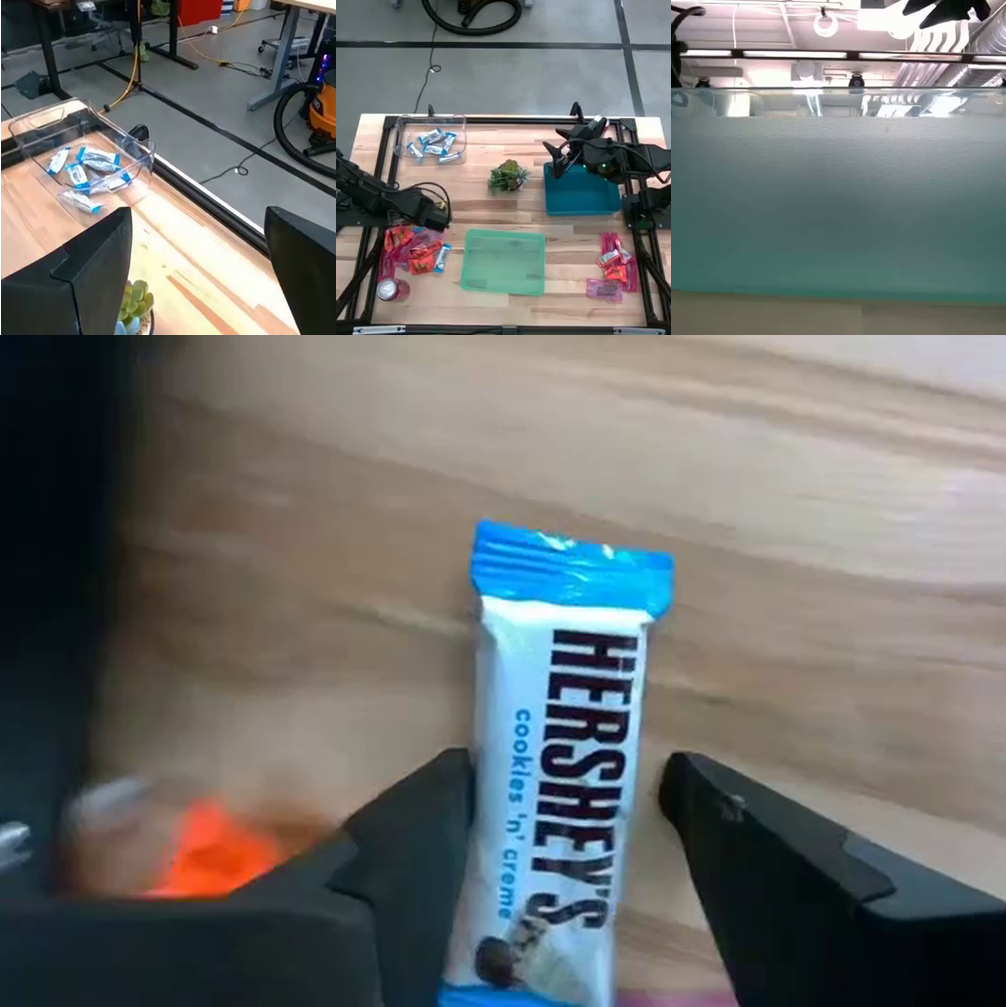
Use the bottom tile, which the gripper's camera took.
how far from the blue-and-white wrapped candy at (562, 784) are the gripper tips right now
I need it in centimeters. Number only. 1.8
